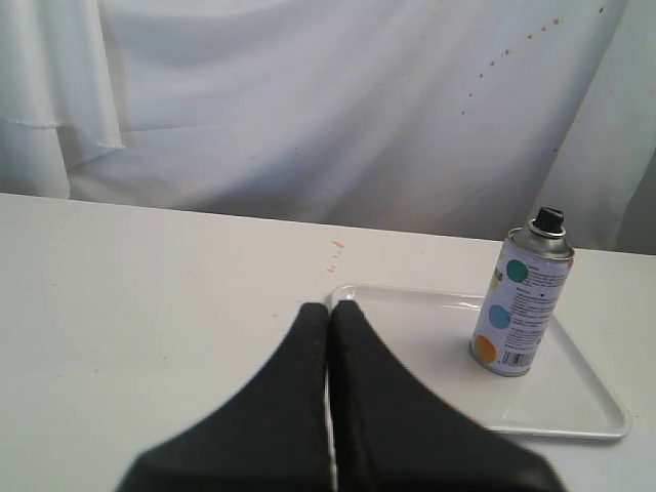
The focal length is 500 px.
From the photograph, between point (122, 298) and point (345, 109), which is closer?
point (122, 298)

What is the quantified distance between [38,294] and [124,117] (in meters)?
0.422

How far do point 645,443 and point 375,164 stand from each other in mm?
598

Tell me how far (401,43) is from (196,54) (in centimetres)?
33.1

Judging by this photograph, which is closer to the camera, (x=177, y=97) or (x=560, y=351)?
(x=560, y=351)

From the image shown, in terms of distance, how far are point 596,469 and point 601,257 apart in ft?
1.441

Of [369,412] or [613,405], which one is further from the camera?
[613,405]

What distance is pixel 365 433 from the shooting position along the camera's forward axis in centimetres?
6.4

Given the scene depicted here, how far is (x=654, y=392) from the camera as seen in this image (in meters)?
0.515

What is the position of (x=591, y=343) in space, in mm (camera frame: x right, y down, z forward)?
(300, 136, 576)

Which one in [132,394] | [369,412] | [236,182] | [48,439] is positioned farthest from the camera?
[236,182]

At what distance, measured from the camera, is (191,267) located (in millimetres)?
609

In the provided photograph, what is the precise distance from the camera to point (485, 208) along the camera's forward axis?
0.985 m

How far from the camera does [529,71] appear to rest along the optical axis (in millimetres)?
869

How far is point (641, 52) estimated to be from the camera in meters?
0.788

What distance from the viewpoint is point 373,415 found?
0.228 feet

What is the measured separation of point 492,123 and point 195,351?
0.671 metres

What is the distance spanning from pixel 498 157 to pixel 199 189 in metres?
0.551

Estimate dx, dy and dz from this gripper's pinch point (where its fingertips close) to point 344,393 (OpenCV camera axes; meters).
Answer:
(0.001, -0.003, -0.034)

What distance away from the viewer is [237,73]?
32.89 inches

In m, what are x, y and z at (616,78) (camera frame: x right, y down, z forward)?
(0.466, -0.233, 0.819)

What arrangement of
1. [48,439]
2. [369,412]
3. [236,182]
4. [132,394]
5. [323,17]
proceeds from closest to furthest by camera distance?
1. [369,412]
2. [48,439]
3. [132,394]
4. [323,17]
5. [236,182]

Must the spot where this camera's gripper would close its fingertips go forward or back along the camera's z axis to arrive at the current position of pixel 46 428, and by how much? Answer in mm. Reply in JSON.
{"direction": "forward", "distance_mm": 267}

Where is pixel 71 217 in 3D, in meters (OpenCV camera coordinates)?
(-0.339, -0.007, 0.677)

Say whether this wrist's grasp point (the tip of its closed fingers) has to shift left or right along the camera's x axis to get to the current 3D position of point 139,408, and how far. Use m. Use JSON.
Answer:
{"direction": "left", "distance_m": 0.153}

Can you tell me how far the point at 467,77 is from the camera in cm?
87.1

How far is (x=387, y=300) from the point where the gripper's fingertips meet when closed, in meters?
0.489
